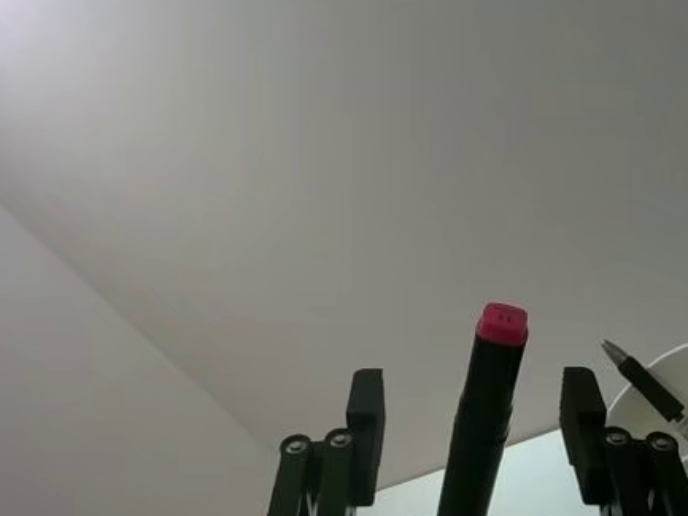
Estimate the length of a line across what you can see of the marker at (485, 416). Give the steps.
True size ≈ 1.3 cm
Opposite edges: (457, 410), (508, 421)
Apparent size = √((508 − 457)² + (421 − 410)²) = 52 px
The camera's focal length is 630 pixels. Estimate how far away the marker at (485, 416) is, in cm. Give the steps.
Distance = focal length × true size ÷ apparent size = 630 × 1.3 ÷ 52 = 15.8 cm
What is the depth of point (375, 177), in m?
0.547
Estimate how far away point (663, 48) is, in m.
0.376
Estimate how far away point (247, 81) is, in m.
0.551
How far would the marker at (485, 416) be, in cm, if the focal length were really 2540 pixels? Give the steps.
Distance = focal length × true size ÷ apparent size = 2540 × 1.3 ÷ 52 = 63.5 cm
